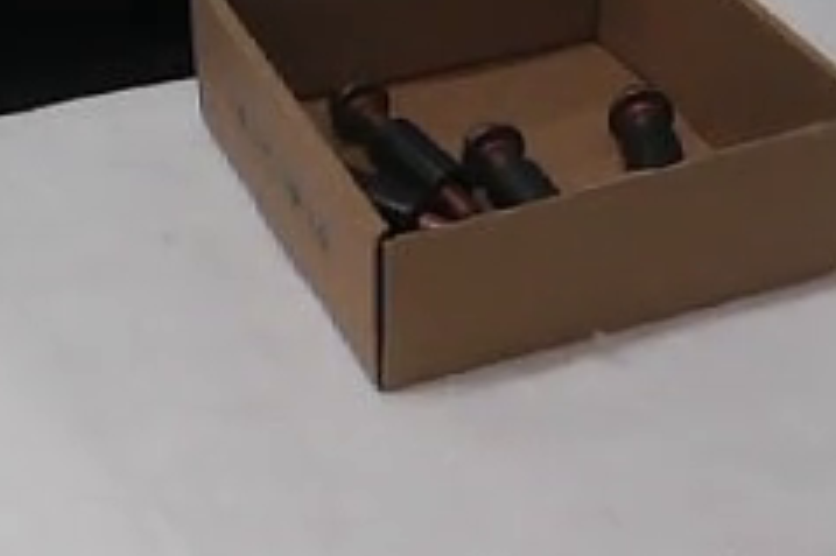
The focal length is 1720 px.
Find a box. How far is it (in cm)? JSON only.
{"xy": [620, 267], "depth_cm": 45.7}
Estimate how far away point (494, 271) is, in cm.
44.0
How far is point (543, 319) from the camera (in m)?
0.458
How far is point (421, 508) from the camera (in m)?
0.419
